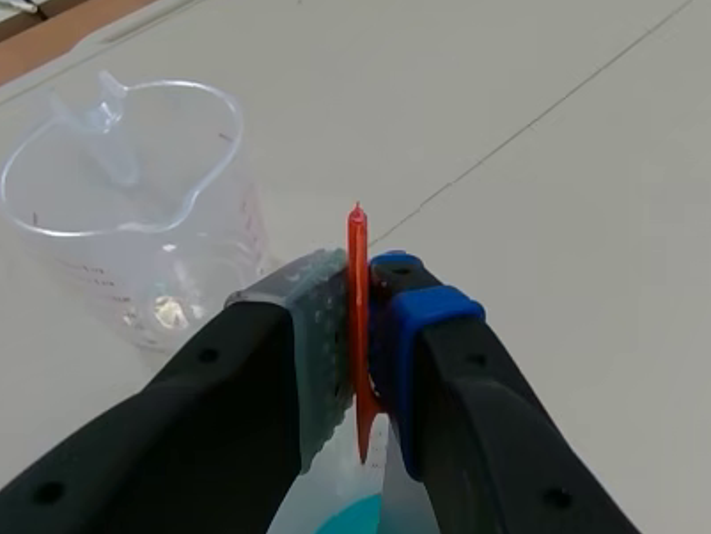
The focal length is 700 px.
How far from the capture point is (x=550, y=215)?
345mm

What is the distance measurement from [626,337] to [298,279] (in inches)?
8.93

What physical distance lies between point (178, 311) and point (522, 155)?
196mm

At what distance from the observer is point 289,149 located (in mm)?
398

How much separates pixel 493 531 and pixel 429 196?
30.7 centimetres

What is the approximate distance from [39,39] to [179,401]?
0.95m

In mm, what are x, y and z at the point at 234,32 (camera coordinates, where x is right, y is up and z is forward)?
(-79, 156, 471)

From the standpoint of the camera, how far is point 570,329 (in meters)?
0.31

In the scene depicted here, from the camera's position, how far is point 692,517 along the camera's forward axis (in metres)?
0.25

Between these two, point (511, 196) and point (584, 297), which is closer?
point (584, 297)

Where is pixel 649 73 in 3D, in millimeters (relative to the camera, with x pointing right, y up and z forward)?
(176, 116, 399)

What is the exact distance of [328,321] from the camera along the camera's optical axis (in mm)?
117

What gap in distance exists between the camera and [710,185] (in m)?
0.34

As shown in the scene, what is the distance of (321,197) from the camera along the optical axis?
372mm

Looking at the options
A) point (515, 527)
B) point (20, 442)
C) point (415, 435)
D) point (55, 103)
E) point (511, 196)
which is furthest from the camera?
point (55, 103)

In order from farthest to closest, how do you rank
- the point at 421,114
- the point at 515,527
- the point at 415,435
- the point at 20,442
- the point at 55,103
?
the point at 55,103
the point at 421,114
the point at 20,442
the point at 415,435
the point at 515,527

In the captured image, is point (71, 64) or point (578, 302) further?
point (71, 64)

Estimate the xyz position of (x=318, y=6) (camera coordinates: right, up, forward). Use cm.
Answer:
(-2.5, 17.9, 48.1)

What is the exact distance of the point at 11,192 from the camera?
27.7 cm

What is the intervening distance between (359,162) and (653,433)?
20.7 centimetres

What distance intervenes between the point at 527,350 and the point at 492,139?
13.5 centimetres

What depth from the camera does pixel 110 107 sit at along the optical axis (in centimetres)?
31.8

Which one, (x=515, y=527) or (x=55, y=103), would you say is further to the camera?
(x=55, y=103)
